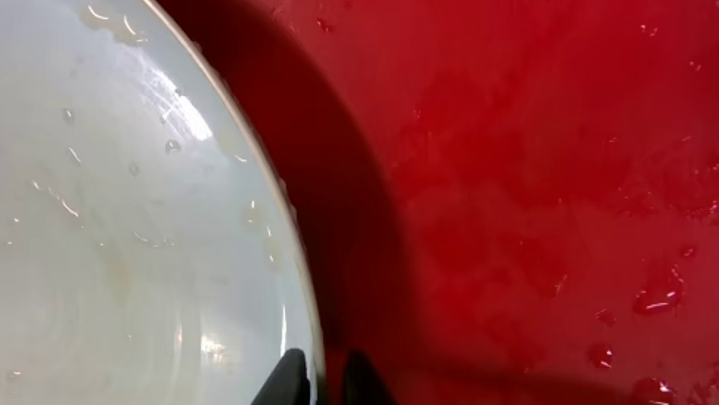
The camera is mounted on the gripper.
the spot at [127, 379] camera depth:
11.6 centimeters
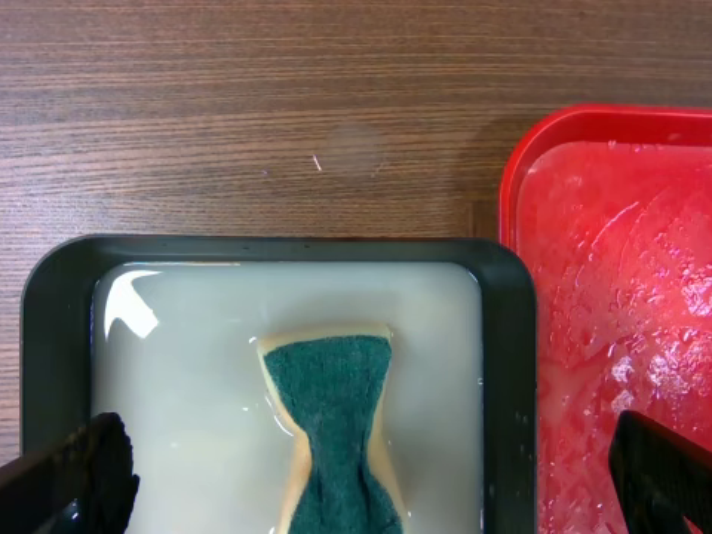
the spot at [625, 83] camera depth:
23.8 centimeters
